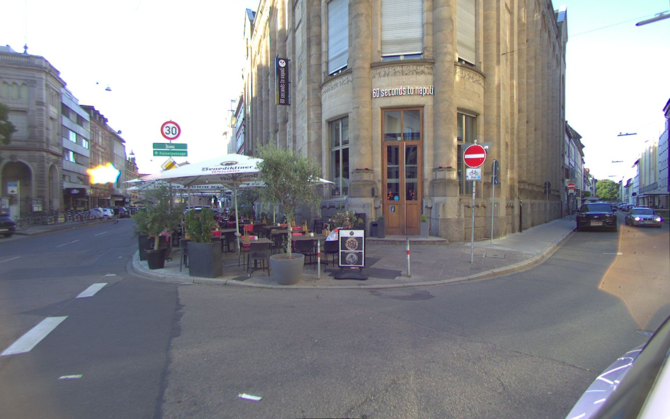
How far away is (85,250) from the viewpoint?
13962 millimetres

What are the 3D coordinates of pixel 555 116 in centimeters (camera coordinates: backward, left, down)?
(-3458, -2244, -851)

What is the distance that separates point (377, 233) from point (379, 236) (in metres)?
0.43

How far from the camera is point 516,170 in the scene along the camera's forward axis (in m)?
18.0

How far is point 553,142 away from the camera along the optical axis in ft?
105

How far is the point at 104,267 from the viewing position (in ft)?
33.8

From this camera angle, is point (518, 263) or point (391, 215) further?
point (391, 215)

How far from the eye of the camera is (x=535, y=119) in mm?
24121

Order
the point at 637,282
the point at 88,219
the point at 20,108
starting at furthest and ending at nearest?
the point at 20,108, the point at 88,219, the point at 637,282

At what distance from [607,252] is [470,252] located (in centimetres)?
461

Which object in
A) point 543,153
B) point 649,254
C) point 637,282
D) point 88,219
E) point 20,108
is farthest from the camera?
point 20,108

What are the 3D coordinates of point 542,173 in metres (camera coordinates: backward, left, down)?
(-26.72, -16.35, -2.37)

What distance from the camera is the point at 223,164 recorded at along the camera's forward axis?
343 inches

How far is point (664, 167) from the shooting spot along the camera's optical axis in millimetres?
57933

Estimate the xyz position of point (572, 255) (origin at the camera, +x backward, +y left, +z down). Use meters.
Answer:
(-10.71, -7.49, 1.48)

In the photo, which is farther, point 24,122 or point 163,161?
point 24,122

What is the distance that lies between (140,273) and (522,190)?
2096 centimetres

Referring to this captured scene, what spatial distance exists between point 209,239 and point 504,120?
13692 millimetres

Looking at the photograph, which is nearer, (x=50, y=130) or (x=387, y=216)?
(x=387, y=216)

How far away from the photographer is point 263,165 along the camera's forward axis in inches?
274

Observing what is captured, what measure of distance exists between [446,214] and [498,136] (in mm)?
5087

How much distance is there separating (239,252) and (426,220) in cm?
700

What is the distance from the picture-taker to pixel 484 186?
15538mm
